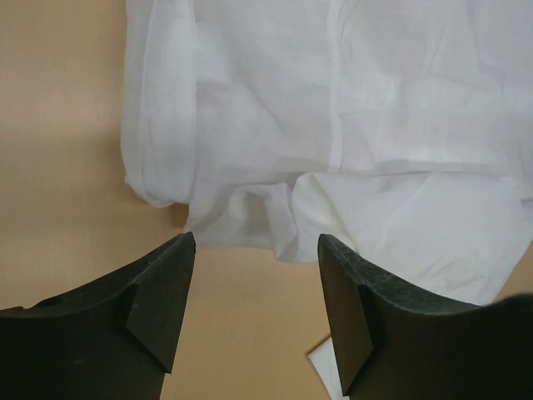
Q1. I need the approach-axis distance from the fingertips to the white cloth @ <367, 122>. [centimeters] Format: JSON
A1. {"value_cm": 12.3}

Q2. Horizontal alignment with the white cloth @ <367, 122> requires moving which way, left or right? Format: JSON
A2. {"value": "right"}

